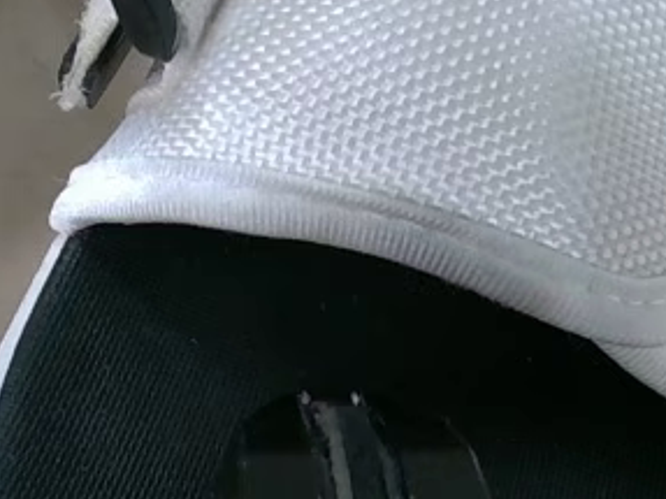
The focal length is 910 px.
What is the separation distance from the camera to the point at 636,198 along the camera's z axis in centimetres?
8.9

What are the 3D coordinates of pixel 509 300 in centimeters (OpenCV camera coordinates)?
(1.6, 0.5, 8.5)

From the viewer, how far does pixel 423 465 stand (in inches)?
2.90

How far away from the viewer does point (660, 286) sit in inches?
3.50

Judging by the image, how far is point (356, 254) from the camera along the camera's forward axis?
0.334 feet

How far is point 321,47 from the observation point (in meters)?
0.08

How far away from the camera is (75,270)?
9.4 cm

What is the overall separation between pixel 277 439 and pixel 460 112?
0.03 metres

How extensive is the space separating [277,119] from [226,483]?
0.03 metres

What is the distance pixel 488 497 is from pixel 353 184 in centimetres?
2.9

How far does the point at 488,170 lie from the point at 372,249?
12 mm

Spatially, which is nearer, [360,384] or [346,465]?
[346,465]

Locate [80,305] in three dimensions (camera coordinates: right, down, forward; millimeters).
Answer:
(-26, 6, 91)

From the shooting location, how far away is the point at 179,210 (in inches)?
3.33

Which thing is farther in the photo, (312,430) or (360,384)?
(360,384)

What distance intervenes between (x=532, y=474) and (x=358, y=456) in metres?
0.03

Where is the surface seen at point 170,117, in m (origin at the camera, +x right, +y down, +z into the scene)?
(-0.015, -0.012, 0.086)

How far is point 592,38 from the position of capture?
89mm

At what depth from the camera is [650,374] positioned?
9.5 centimetres
